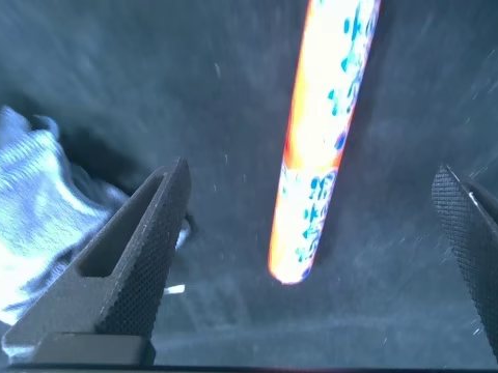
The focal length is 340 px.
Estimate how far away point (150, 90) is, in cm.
17.4
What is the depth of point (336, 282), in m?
0.230
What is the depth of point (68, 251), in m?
0.210
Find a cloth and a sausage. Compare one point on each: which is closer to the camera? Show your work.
Cloth: pixel (19, 238), depth: about 17.6 cm
Sausage: pixel (326, 135), depth: about 14.8 cm
Compare the depths: 14.8 < 17.6
Answer: sausage
